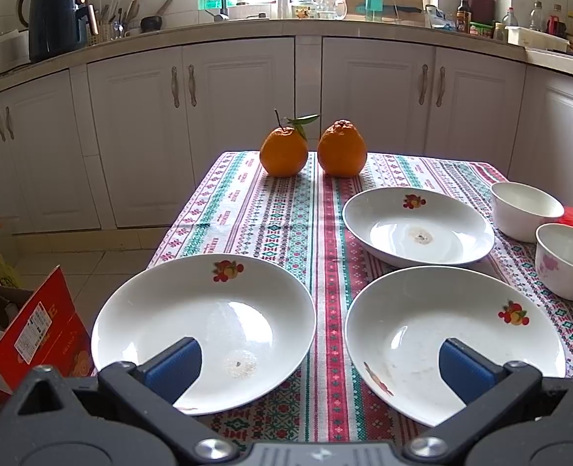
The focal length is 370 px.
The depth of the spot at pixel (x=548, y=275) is 0.318 m.
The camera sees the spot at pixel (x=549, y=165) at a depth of 0.986 m.
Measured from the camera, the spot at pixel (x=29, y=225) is 1.429 m away.
